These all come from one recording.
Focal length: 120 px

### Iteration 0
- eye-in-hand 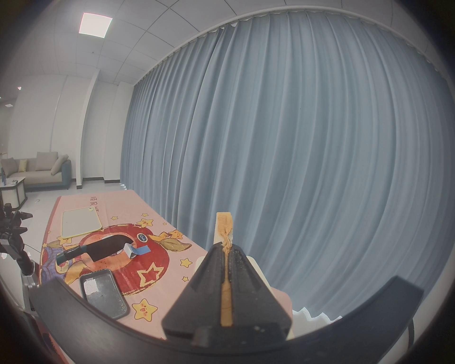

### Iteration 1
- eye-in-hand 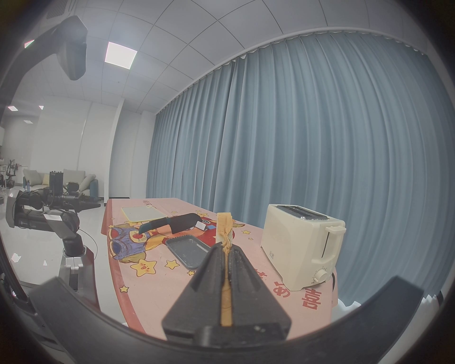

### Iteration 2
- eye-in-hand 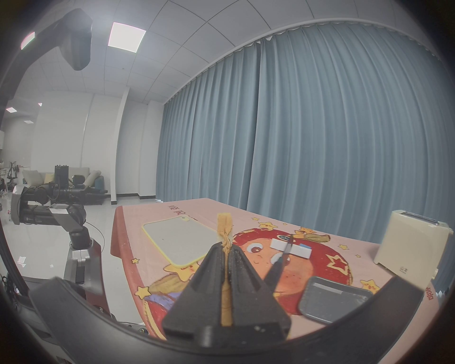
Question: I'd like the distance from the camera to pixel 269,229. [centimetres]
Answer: 45.1

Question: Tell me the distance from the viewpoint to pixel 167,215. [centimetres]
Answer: 48.5

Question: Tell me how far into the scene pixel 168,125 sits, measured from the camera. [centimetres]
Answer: 271.1

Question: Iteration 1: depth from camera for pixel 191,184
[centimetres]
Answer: 181.2

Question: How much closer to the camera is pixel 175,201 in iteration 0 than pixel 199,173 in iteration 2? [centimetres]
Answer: 52.4

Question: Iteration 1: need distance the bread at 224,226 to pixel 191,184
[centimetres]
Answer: 179.7

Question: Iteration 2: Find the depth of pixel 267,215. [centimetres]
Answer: 107.2

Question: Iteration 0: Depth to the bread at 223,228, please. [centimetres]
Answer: 9.7

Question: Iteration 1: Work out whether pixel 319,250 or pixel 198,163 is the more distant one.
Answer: pixel 198,163

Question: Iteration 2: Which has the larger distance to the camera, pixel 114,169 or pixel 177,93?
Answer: pixel 177,93

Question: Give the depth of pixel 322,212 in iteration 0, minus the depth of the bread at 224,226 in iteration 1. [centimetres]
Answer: 51.5

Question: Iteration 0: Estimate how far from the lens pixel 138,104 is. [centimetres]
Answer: 206.9

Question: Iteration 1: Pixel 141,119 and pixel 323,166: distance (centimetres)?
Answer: 450.0

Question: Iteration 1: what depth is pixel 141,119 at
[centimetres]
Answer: 309.4

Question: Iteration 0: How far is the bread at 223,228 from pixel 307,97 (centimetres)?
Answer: 92.3

